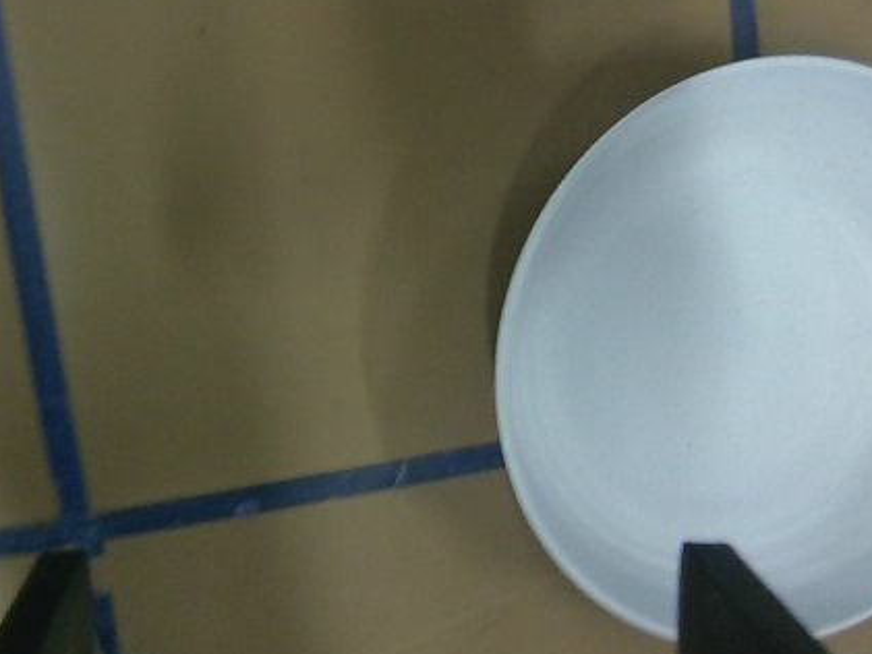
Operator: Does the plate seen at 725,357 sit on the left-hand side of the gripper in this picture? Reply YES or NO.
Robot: NO
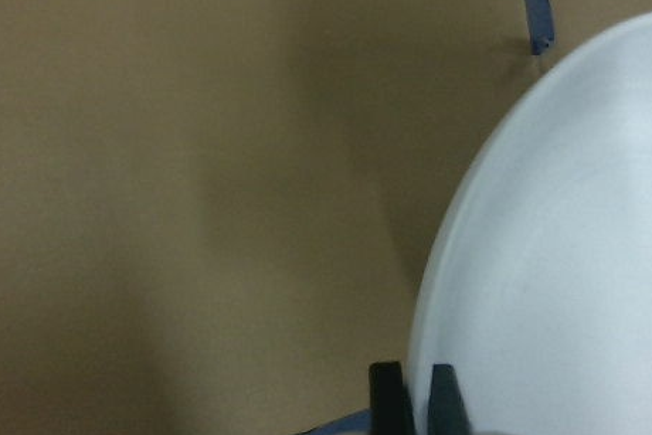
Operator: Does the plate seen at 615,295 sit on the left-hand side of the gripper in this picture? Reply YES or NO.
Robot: NO
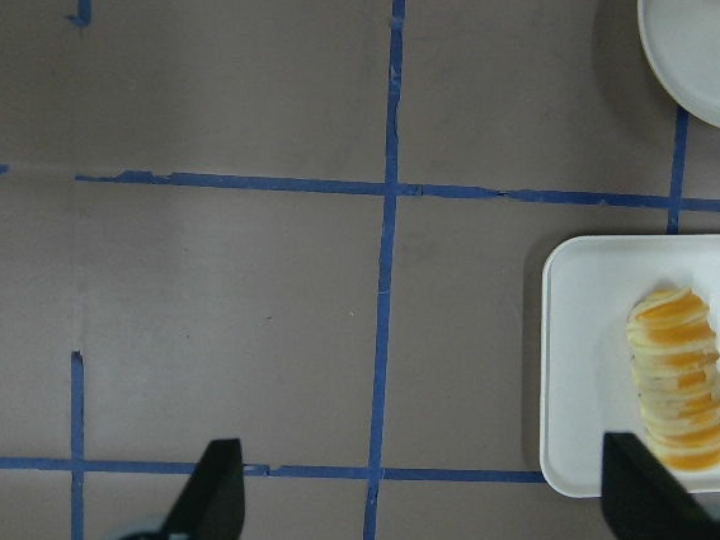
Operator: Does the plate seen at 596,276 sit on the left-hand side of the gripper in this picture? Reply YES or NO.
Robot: NO
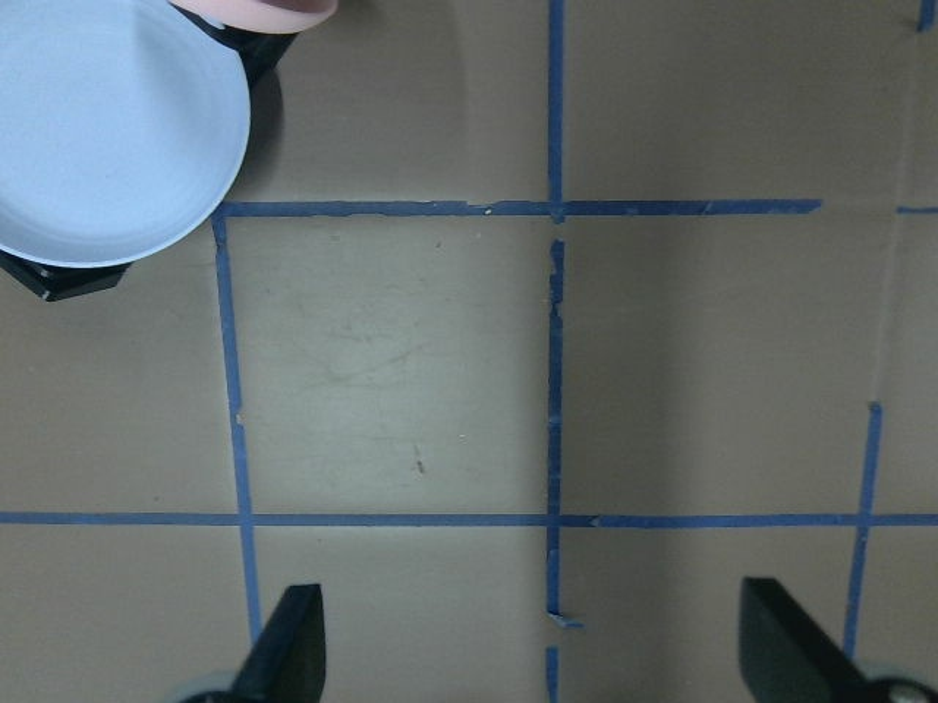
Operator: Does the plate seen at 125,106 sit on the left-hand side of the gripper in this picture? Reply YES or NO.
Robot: YES
